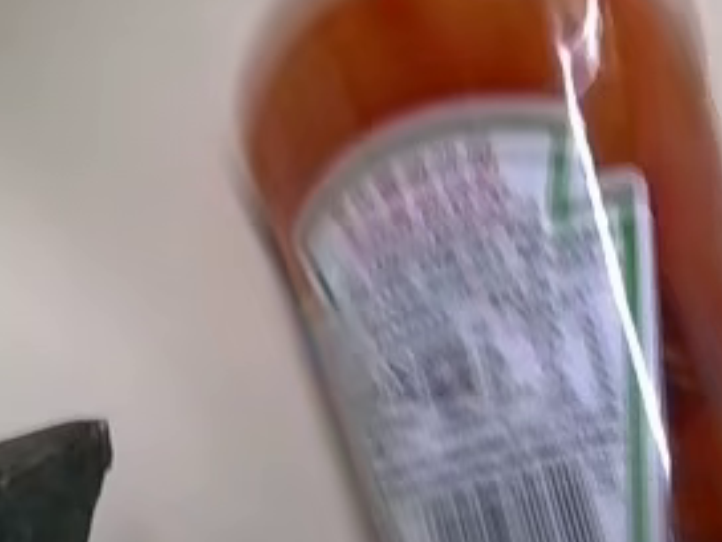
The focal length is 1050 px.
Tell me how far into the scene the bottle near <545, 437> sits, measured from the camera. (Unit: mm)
123mm
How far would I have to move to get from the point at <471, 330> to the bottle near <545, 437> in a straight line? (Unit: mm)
15mm
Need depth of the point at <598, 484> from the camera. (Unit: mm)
122mm
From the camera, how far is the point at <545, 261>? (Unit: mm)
127mm
